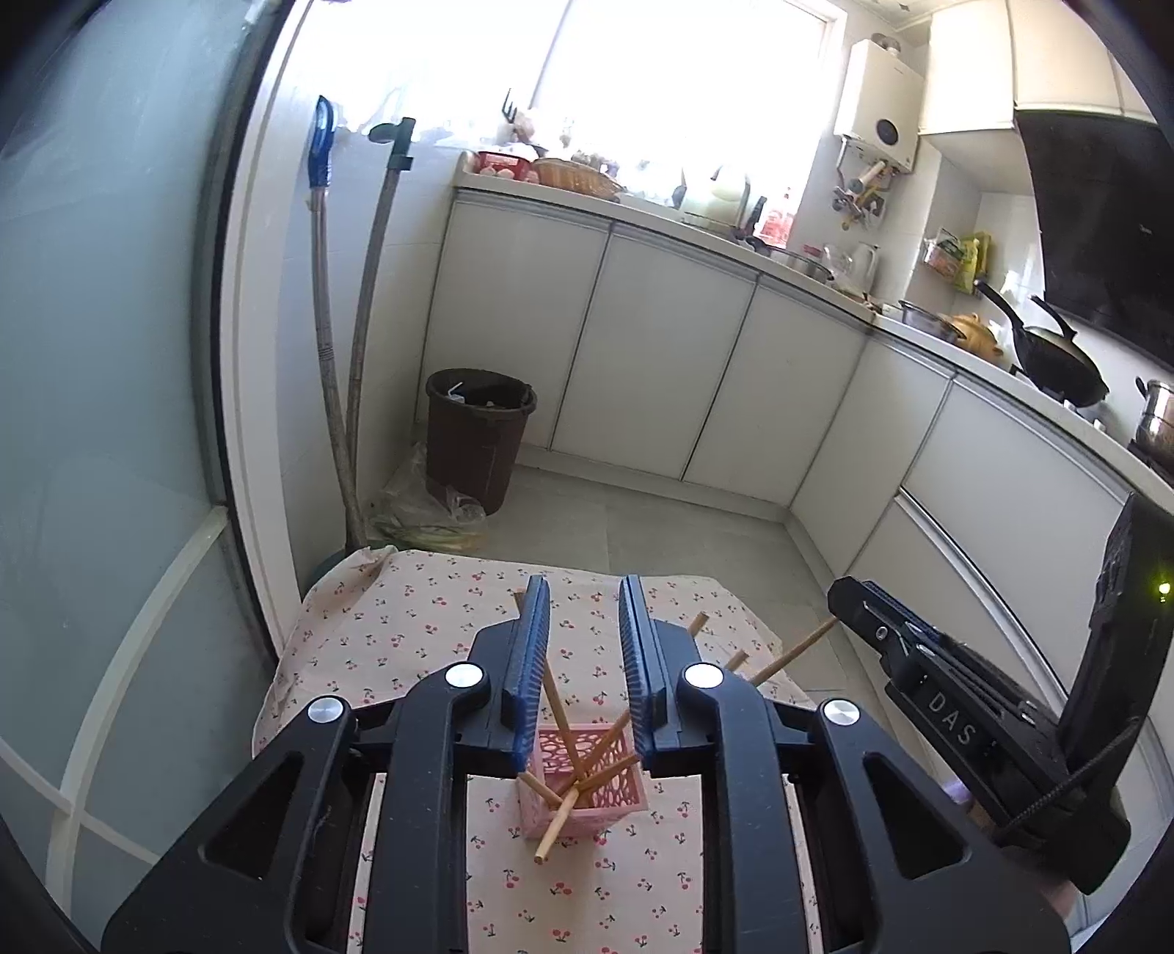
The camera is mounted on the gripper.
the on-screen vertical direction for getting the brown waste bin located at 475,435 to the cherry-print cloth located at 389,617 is down
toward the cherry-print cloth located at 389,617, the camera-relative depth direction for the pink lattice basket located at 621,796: farther
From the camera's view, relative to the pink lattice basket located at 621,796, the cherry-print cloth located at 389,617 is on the left.
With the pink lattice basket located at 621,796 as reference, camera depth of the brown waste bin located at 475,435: farther.
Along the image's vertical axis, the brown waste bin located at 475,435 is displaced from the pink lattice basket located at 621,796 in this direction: up.
